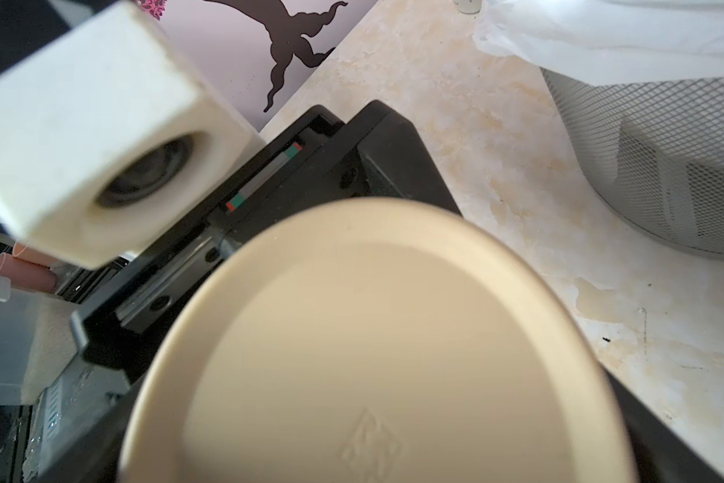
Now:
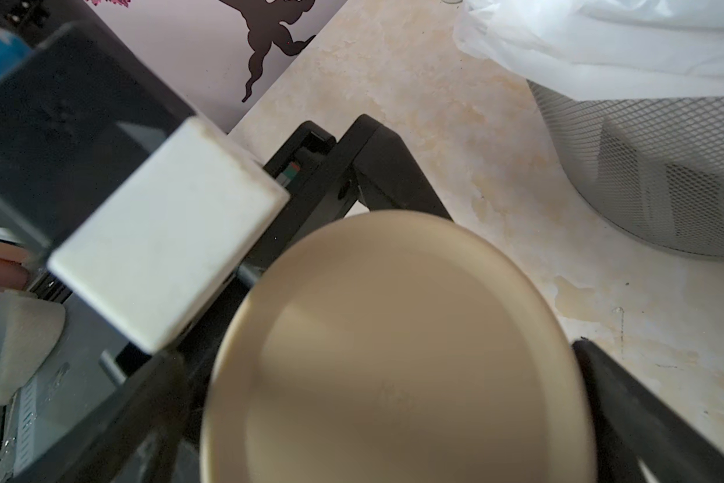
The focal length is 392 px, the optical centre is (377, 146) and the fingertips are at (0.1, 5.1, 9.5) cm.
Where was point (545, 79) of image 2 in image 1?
[562, 67]
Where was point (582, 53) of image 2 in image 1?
[598, 38]
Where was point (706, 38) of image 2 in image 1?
[715, 16]
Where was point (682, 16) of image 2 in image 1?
out of view
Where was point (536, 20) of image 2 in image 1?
[554, 7]
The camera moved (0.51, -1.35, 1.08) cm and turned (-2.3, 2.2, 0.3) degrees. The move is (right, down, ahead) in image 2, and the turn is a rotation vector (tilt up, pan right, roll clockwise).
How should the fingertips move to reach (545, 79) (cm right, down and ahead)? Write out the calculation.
Match in image 1: (562, 67)
Lens distortion: small
Corrected for the turn = (562, 67) rotated by (2.3, -2.2, -0.3) degrees = (545, 51)
Disparity in y = 51 − 79 = -28 px
Pixels from centre = 51 − 146 = -95 px
Depth = (focal length × move down − pixels from centre × move ahead) ÷ disparity = (392 × (-1.35) − (-95) × 1.08) ÷ (-28) = (-529.2 − (-102.6)) ÷ (-28) = -426.6 ÷ (-28) = 15.2 cm
Right of the camera ≈ 6.5 cm
Down from the camera ≈ -2.4 cm
Offset = (right, down, depth) − fingertips = (6.5, -2.4, 15.2) − (0.1, 5.1, 9.5) = (6.4, -7.5, 5.7) cm
If I closed now, would that point be between the fingertips? no
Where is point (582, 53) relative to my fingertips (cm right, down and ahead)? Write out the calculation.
Match in image 1: (598, 38)
Lens distortion: small
Corrected for the turn = (598, 38) rotated by (2.3, -2.2, -0.3) degrees = (580, 22)
Disparity in y = 22 − 53 = -31 px
Pixels from centre = 22 − 146 = -124 px
Depth = (focal length × move down − pixels from centre × move ahead) ÷ disparity = (392 × (-1.35) − (-124) × 1.08) ÷ (-31) = (-529.2 − (-133.92)) ÷ (-31) = -395.28 ÷ (-31) = 12.8 cm
Right of the camera ≈ 6.8 cm
Down from the camera ≈ -2.8 cm
Offset = (right, down, depth) − fingertips = (6.8, -2.8, 12.8) − (0.1, 5.1, 9.5) = (6.7, -7.9, 3.3) cm
If I closed now, would that point be between the fingertips? no
